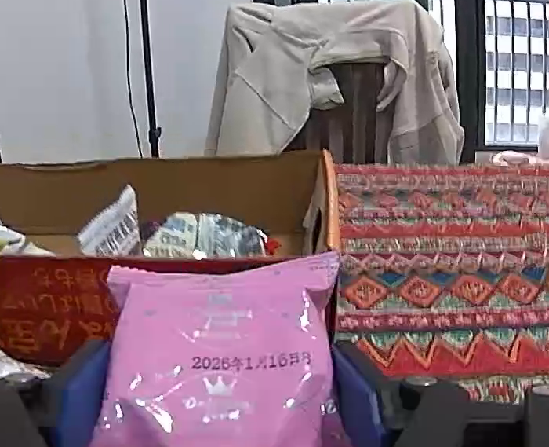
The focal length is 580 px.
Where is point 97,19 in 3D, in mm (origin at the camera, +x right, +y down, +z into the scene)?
(-610, -716, 1891)

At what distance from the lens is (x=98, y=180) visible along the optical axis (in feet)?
1.625

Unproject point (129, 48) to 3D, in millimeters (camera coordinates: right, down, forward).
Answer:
(-455, -558, 1762)

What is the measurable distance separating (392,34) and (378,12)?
0.064m

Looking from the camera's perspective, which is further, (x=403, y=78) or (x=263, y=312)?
(x=403, y=78)

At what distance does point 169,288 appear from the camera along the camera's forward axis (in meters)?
0.151

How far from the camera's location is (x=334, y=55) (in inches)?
47.24

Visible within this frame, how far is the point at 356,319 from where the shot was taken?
0.353 metres

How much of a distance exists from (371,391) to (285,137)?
1157mm

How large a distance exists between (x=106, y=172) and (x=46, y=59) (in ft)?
4.280

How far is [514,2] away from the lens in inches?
137.76

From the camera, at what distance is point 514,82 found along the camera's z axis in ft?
12.040

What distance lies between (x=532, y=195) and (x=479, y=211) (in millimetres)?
98

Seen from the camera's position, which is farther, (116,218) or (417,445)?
(116,218)

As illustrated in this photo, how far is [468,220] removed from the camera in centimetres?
51.4

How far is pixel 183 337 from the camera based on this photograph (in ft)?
0.445

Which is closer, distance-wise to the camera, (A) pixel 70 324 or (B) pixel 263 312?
(B) pixel 263 312
